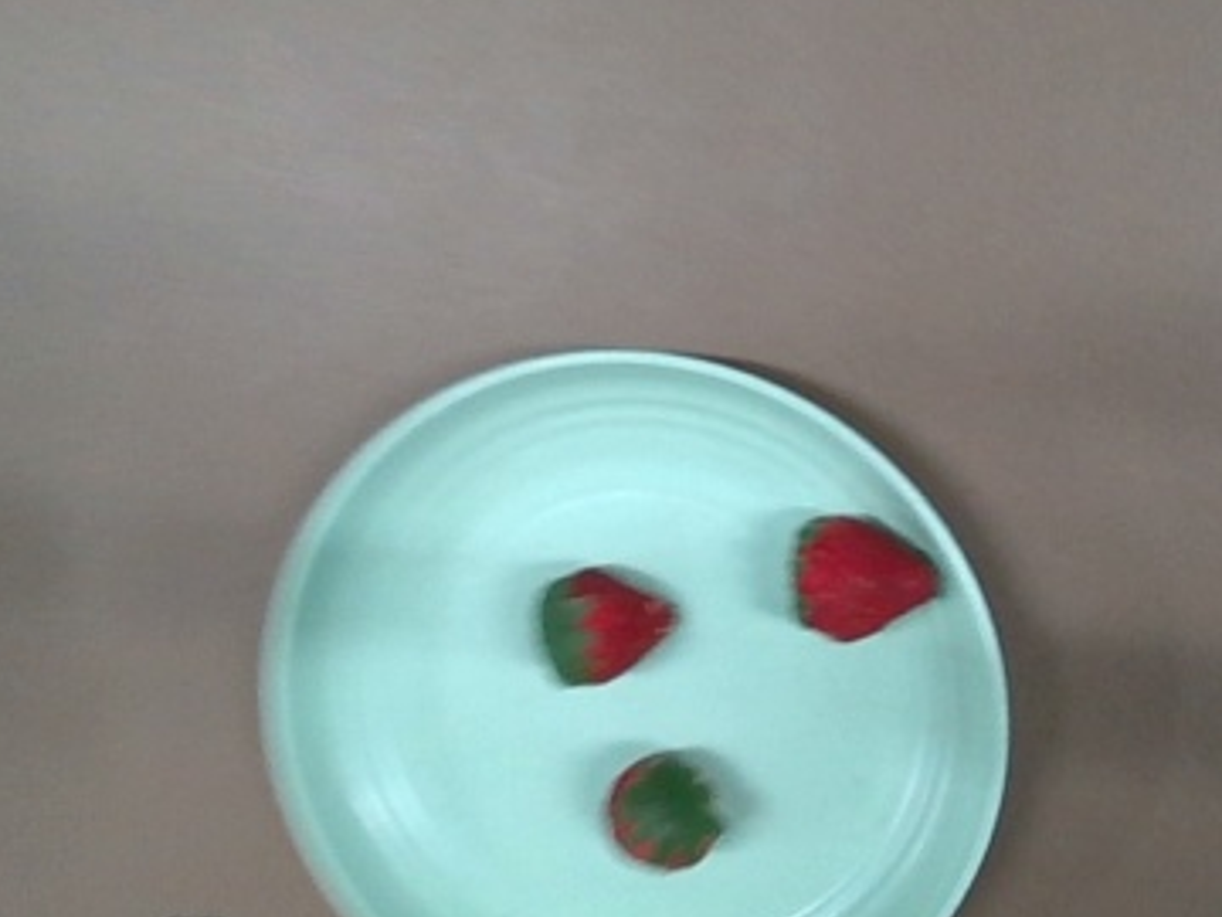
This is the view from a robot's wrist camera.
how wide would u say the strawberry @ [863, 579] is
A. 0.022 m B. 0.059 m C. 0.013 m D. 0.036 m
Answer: D.
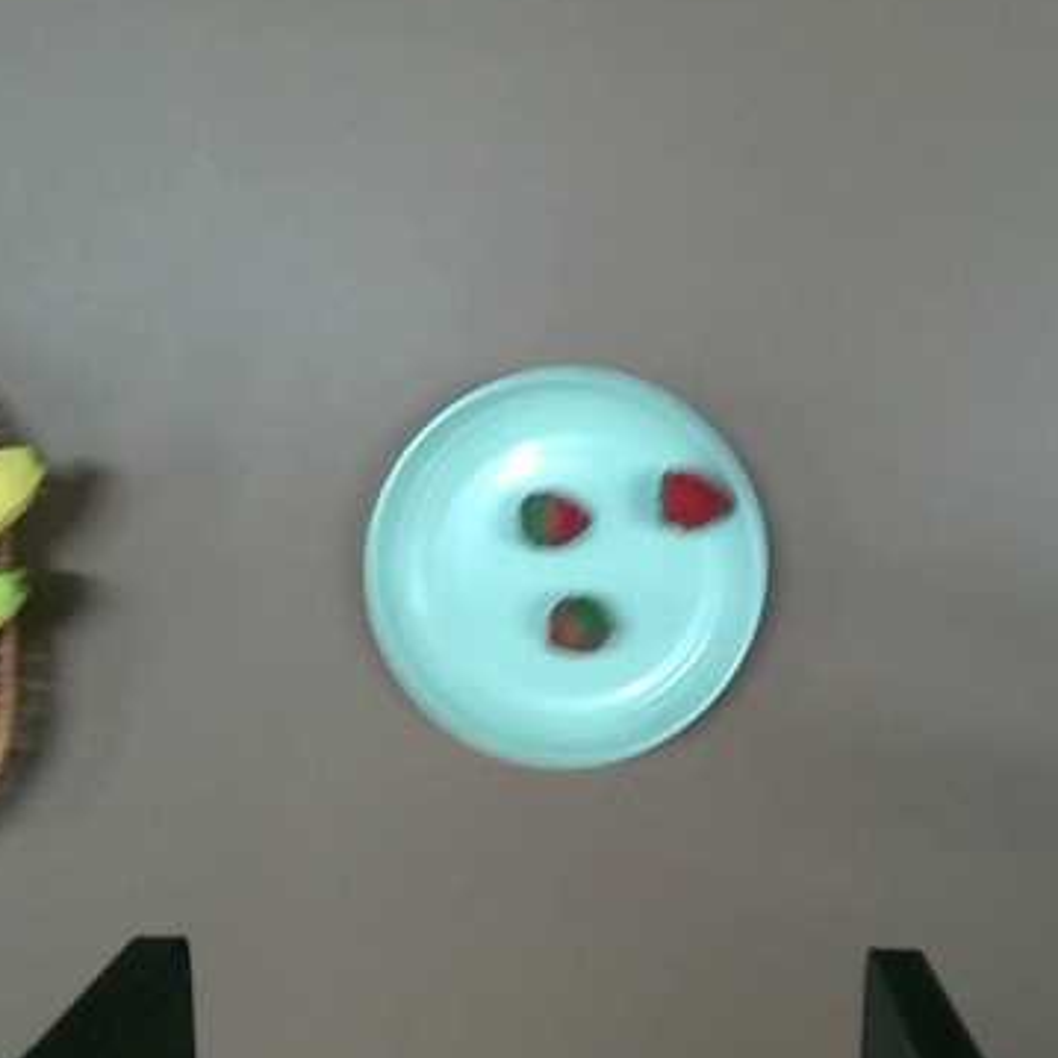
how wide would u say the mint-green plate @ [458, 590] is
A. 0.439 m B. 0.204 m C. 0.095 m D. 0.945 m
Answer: B.
